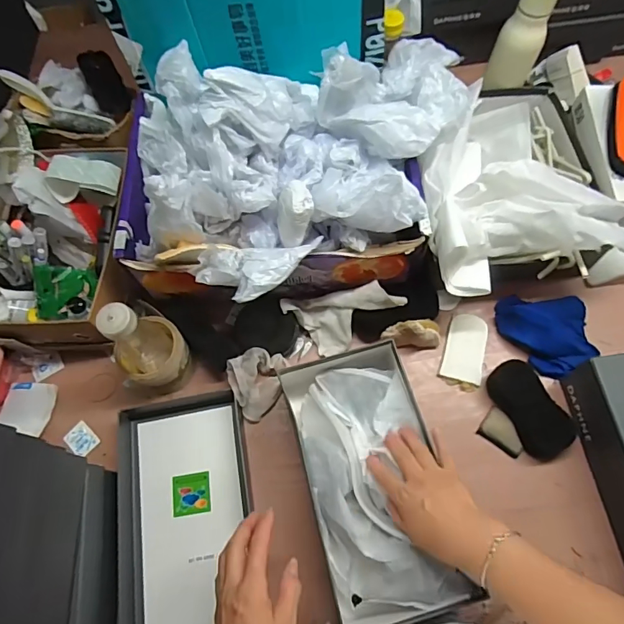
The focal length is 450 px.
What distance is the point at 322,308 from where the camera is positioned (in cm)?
66.8

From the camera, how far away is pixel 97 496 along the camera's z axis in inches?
21.25

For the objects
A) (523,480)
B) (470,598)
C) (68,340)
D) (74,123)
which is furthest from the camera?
(74,123)

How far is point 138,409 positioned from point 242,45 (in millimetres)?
524

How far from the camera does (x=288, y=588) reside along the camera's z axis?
0.431 m

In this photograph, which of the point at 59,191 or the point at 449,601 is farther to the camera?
the point at 59,191

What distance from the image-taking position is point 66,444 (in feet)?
2.063

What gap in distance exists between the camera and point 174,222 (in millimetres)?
531

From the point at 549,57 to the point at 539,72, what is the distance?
0.086 ft

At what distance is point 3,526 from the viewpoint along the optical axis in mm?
382

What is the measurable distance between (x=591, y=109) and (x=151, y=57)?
0.646 metres

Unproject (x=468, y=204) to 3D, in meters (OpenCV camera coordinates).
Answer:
(0.195, -0.134, 0.563)

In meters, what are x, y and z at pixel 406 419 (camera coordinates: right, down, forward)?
(0.117, 0.133, 0.558)

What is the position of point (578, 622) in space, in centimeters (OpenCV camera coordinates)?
(19.4, 22.6, 32.8)

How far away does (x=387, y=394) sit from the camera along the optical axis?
57.0 centimetres

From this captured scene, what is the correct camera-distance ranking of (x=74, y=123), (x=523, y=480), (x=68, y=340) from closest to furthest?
(x=523, y=480) → (x=68, y=340) → (x=74, y=123)

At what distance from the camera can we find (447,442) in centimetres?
61.1

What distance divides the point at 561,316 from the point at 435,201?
0.826 feet

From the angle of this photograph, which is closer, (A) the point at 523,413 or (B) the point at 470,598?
(B) the point at 470,598

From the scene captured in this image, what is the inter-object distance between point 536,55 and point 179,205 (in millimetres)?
582

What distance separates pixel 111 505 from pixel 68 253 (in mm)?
377

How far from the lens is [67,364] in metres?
0.679
